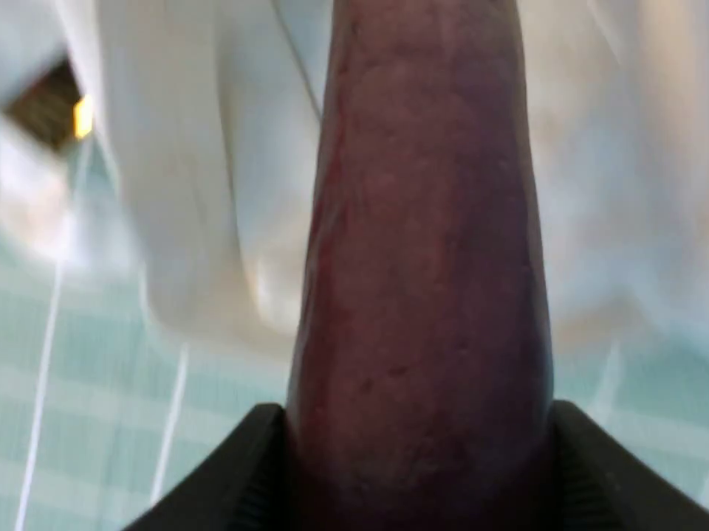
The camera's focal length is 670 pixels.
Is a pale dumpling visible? No.
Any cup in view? No.
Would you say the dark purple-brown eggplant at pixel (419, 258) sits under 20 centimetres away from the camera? Yes.
